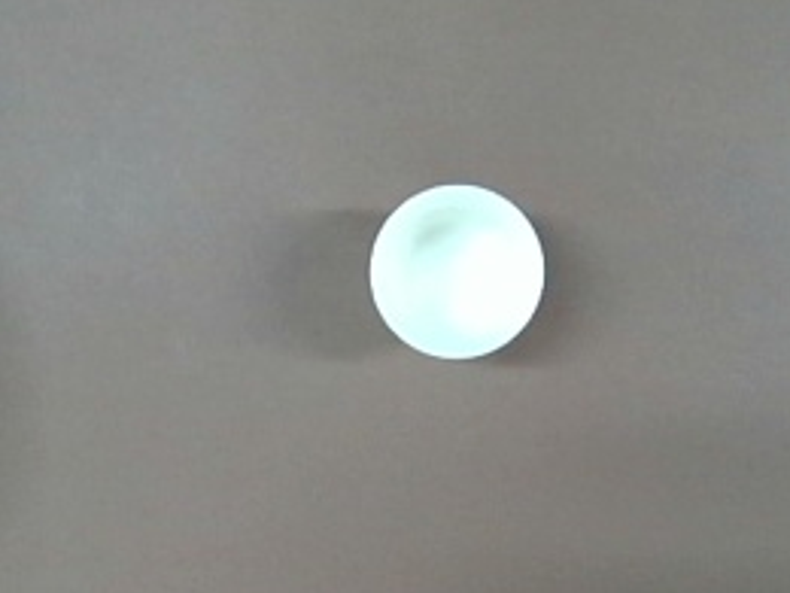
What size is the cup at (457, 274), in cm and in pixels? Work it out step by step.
Actual size ~ 7.8 cm
Edges: (457, 187), (457, 357)
Size in pixels = 357 - 187 = 170 px
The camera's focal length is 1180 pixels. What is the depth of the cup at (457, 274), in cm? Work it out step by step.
Depth = focal length * actual size / size in pixels = 1180 * 7.8 / 170 = 54.1 cm
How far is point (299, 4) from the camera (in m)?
0.599
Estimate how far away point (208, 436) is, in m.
0.621
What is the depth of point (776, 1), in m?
0.591
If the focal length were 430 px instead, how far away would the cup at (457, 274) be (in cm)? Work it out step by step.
Depth = focal length * actual size / size in pixels = 430 * 7.8 / 170 = 19.7 cm
